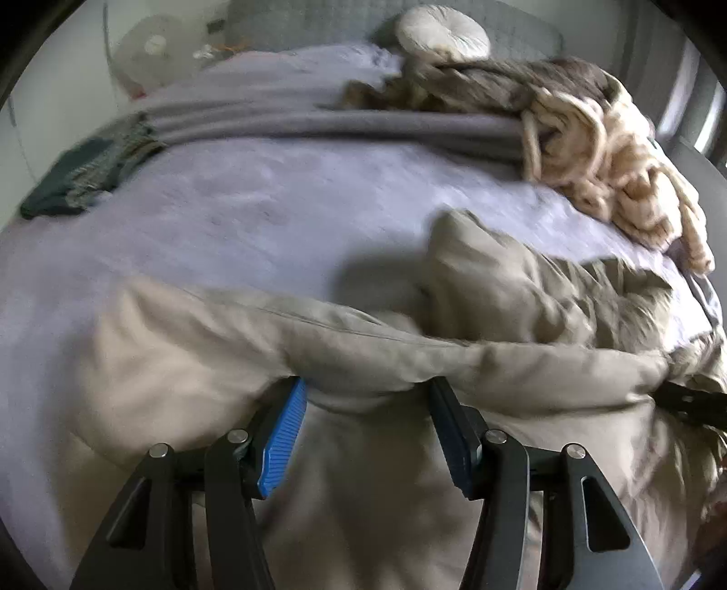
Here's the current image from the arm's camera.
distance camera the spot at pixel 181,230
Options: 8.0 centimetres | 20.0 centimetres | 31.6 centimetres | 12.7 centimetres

20.0 centimetres

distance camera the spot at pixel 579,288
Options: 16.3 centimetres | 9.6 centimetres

16.3 centimetres

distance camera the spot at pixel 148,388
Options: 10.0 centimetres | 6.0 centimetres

10.0 centimetres

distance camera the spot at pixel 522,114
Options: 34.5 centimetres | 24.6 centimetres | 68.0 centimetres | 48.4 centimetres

24.6 centimetres

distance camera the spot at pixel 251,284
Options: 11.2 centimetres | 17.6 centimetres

17.6 centimetres

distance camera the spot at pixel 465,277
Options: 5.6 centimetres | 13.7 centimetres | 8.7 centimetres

13.7 centimetres

